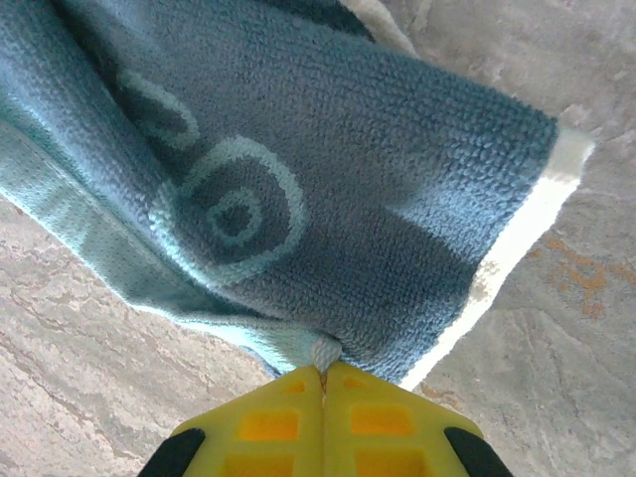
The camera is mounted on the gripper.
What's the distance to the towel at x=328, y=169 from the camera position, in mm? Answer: about 90mm
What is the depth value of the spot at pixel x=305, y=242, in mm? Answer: about 95mm
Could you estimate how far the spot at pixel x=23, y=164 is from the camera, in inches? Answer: about 4.2in
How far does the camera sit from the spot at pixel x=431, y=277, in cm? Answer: about 8.8cm
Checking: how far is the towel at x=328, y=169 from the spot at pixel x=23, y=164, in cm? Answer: about 8.7cm
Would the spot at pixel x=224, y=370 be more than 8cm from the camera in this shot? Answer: yes
